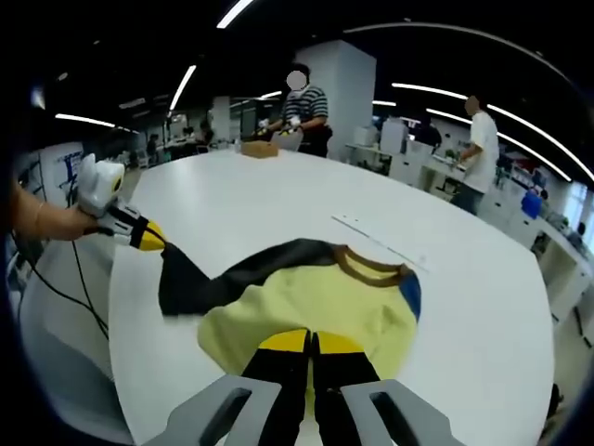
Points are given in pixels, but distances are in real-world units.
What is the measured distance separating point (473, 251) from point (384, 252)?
0.994 feet

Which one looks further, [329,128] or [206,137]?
[206,137]

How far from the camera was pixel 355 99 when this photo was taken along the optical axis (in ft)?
8.338

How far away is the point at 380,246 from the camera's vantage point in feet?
1.350

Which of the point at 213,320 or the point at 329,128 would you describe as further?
the point at 329,128

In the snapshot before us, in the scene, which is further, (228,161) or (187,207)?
(228,161)

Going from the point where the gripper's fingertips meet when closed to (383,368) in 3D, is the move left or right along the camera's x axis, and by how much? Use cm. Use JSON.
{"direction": "right", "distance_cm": 7.6}

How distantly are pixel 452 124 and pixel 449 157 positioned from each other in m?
0.948

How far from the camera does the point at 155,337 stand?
194 millimetres

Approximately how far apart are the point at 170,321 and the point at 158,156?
16.037 feet

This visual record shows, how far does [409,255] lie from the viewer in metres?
0.390

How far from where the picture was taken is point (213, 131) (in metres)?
4.090

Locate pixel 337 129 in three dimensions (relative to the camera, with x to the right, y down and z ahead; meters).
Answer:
(0.442, -1.608, 2.545)

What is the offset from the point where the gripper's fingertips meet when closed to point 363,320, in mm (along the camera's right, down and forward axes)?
(63, 51, 110)

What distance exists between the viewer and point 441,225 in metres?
0.523

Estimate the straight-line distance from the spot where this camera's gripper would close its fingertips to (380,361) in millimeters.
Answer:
124

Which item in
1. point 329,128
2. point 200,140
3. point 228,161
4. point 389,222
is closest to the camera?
point 389,222

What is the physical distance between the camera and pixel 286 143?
1.463m

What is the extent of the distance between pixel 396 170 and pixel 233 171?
6.369 ft

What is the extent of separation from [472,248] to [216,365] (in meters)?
0.644

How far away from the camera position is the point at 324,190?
687 millimetres

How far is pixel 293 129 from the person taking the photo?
1.316 m

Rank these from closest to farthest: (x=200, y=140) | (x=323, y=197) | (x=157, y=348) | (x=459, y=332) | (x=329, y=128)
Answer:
(x=157, y=348) → (x=459, y=332) → (x=323, y=197) → (x=329, y=128) → (x=200, y=140)

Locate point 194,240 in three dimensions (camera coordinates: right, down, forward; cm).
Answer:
(-25.7, 0.2, 39.7)

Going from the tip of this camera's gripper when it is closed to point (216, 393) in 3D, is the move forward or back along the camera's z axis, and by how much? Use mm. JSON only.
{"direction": "back", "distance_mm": 82}

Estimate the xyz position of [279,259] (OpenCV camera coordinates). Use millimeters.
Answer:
(-45, 34, 322)

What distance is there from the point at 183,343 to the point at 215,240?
0.247 metres
